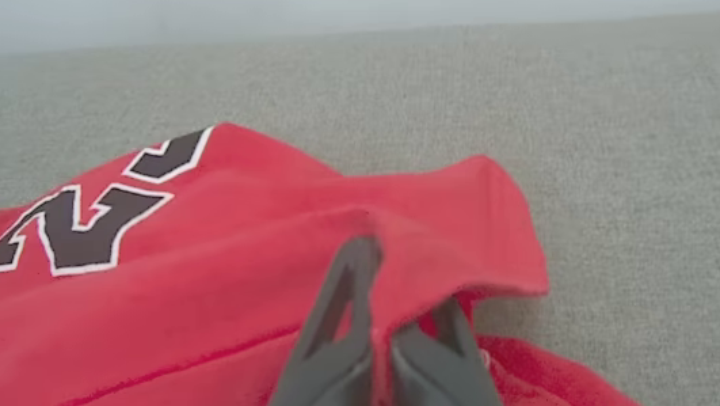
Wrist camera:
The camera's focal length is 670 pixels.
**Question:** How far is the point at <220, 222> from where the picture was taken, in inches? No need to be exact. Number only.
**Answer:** 9

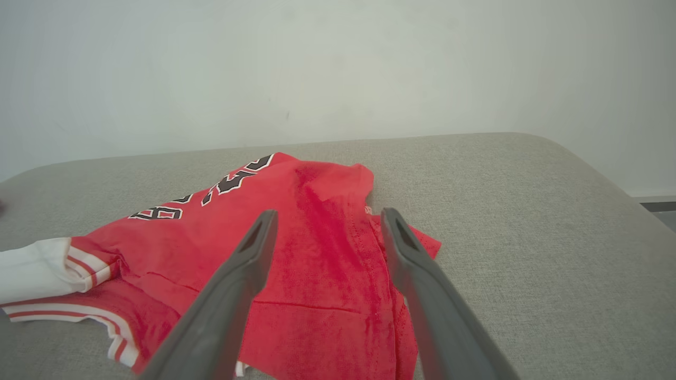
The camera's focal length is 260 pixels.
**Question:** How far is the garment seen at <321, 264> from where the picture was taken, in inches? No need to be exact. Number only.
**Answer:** 8

